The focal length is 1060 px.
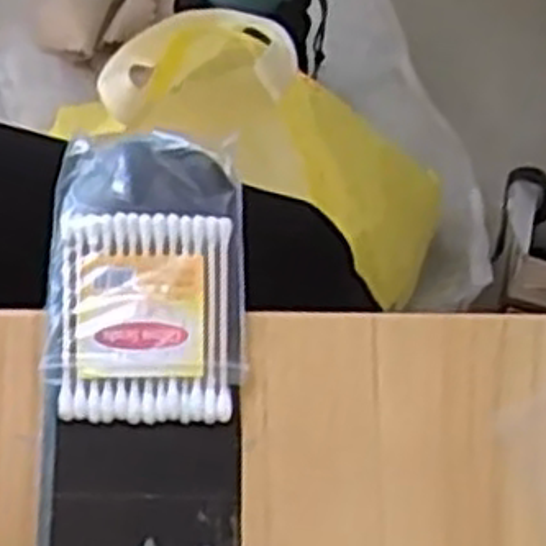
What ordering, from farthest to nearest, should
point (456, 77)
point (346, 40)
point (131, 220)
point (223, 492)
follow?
point (456, 77) → point (346, 40) → point (131, 220) → point (223, 492)

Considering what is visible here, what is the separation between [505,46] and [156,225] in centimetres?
107.1

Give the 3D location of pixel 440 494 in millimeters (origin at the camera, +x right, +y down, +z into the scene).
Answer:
(52, 69, 323)

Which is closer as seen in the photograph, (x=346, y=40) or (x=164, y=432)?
(x=164, y=432)

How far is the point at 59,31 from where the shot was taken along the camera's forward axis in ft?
3.218

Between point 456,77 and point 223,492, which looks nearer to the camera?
point 223,492

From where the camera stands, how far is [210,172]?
376mm

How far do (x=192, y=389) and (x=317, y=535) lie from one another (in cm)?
6.0

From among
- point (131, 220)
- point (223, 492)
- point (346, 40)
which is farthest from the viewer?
point (346, 40)

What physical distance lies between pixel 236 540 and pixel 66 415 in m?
0.066

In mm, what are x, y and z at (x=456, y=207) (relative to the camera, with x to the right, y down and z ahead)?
(163, -57, 950)

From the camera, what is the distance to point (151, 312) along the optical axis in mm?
343

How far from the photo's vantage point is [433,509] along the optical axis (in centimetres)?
32.1

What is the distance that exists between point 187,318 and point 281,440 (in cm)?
5.0

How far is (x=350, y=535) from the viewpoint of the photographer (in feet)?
1.037

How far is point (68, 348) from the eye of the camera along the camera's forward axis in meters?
0.339

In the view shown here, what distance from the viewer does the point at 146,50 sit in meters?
0.732

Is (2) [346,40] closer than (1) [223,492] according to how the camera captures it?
No

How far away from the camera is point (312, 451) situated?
32.9 centimetres

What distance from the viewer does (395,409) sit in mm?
333

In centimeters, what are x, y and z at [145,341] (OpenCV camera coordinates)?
(-4.1, 2.2, 33.9)

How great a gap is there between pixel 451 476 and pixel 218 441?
0.074 meters

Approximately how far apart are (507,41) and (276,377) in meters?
1.105
